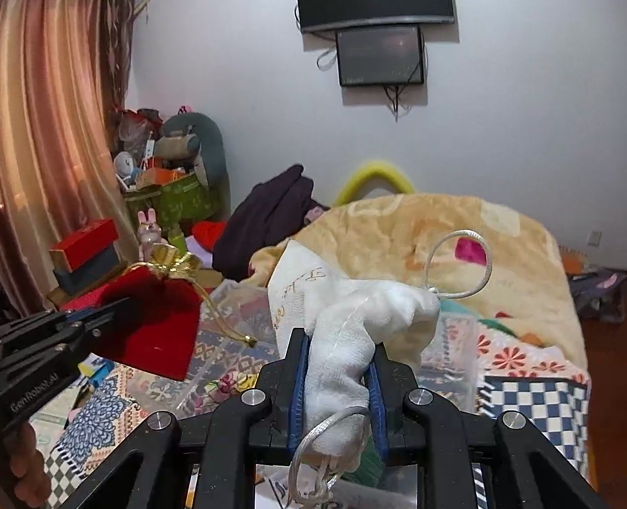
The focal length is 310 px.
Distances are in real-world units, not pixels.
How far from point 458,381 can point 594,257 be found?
5.836ft

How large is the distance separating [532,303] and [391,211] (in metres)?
0.427

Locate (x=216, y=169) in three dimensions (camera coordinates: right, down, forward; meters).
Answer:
(-0.564, -0.492, 1.681)

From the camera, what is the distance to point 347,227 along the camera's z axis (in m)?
0.823

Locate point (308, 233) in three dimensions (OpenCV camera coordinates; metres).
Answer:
(-0.013, -0.059, 0.854)

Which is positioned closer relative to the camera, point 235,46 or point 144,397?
point 144,397

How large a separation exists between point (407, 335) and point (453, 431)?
6.2 cm

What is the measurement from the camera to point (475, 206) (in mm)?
721

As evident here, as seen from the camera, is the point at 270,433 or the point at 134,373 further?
the point at 134,373

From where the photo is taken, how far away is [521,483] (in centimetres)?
3.9

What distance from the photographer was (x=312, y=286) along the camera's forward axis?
137 mm

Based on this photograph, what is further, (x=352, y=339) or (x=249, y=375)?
(x=249, y=375)

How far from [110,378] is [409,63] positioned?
1.473m

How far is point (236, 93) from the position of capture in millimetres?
1560

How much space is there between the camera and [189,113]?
1644mm

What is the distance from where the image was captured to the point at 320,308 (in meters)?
0.123

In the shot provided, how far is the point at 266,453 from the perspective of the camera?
0.208 feet

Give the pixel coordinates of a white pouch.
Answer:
[356,328]
